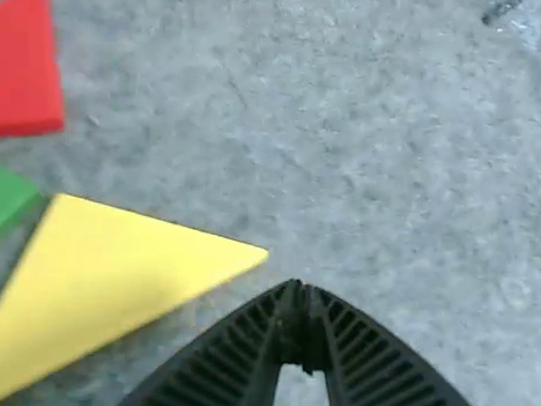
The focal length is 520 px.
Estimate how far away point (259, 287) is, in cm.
17.4
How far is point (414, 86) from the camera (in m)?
0.238
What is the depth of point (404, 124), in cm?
22.5
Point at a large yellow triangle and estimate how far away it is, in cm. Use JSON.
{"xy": [102, 270], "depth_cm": 16.0}
